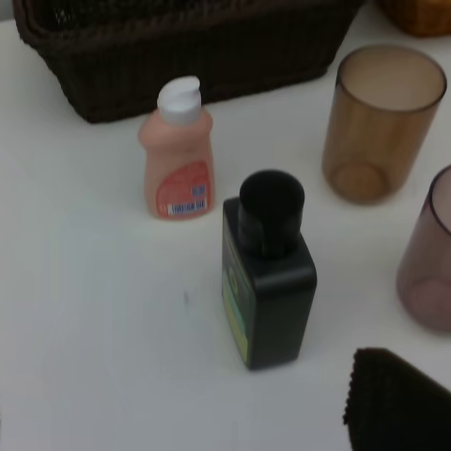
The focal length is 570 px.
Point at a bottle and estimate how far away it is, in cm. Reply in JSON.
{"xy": [269, 270], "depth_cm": 29.4}
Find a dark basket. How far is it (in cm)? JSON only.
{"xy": [112, 52], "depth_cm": 45.8}
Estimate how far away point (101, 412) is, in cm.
37.0
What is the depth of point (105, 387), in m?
0.380
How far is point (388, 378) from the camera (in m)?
0.100
